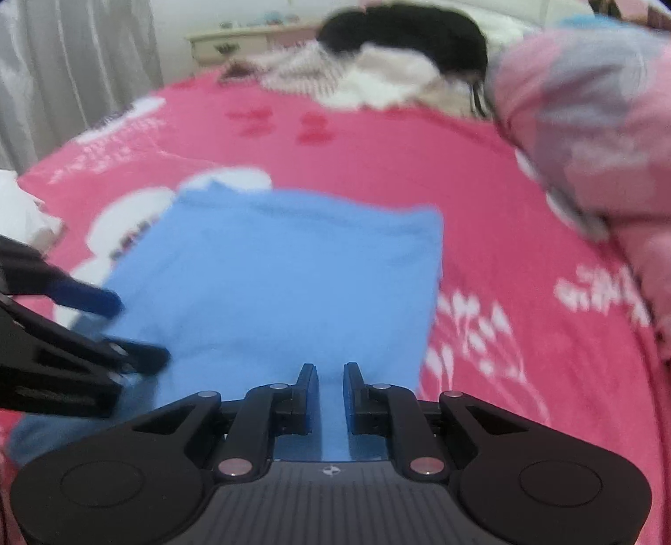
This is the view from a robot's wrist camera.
what is distance between pixel 126,146 and pixel 497,62
Answer in cm. Roughly is fine. Tell me briefly.
About 59 cm.
Next: depth of pixel 433,89 minus depth of pixel 235,209. Answer in cm. Roughly is fine. Answer in a sentence.
The gap is 23 cm.
Distance of pixel 497,62 from camera < 32 cm?
no
From the camera's point of view, is pixel 126,146 or pixel 562,148 farther away? Tell me briefly.
Farther: pixel 126,146
how far away is pixel 583,371 from pixel 433,89
Answer in cm. Roughly is fine. Tell me briefly.
~50 cm
Estimate depth: pixel 395,478. Answer in cm. Roughly is fine. Answer in a sentence.
The camera is 5 cm from pixel 395,478.
